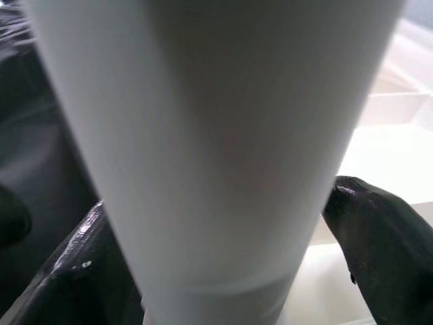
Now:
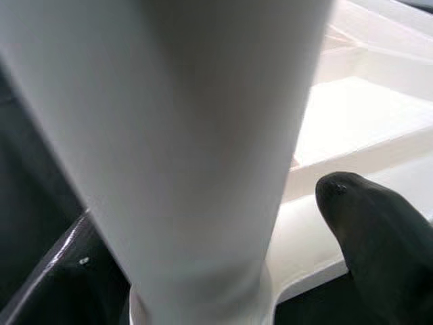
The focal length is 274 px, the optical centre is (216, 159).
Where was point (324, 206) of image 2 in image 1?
on the gripper
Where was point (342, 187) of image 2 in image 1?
on the gripper
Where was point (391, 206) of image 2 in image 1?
on the gripper
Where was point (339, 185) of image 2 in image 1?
on the gripper
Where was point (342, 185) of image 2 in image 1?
on the gripper
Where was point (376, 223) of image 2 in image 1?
on the gripper
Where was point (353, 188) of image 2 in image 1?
on the gripper
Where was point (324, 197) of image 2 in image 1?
on the gripper
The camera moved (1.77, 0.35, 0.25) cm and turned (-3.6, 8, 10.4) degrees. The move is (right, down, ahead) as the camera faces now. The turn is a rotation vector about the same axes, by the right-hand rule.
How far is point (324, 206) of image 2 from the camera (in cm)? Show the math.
Same point in image 1: it moves with the camera, so can't triangulate
Depth ≈ 9.2 cm
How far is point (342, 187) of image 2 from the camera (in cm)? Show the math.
Same point in image 1: it moves with the camera, so can't triangulate
Depth ≈ 8.6 cm
